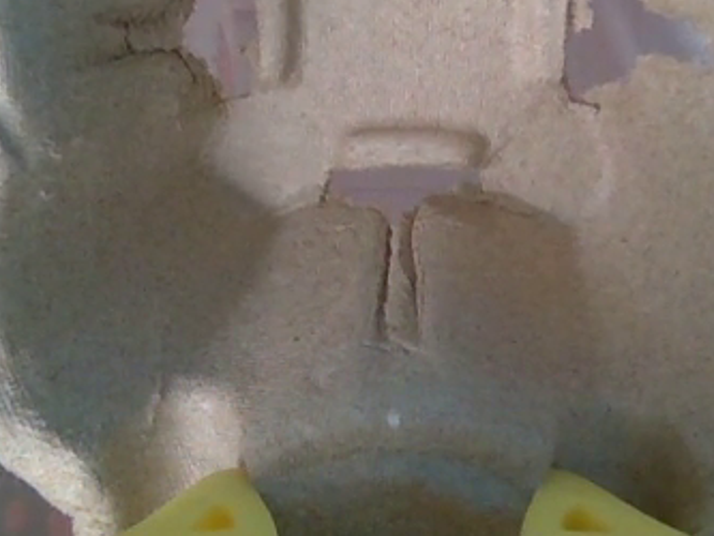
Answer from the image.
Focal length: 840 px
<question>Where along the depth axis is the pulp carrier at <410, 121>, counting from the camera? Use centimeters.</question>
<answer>Relative to the camera, the pulp carrier at <410, 121> sits at a depth of 10 cm.</answer>
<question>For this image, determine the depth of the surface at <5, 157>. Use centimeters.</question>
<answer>The surface at <5, 157> is at a depth of 8 cm.</answer>
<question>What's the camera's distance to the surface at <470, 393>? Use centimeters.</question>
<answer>The surface at <470, 393> appears at a camera distance of 9 cm.</answer>
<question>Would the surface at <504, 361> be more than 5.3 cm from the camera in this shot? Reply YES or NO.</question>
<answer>YES</answer>
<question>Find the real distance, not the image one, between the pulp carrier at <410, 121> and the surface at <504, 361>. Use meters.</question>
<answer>Straight-line distance, the pulp carrier at <410, 121> to the surface at <504, 361>: 0.03 m.</answer>
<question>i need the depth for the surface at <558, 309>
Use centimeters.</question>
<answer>Looking through the camera, the surface at <558, 309> is about 10 cm away.</answer>
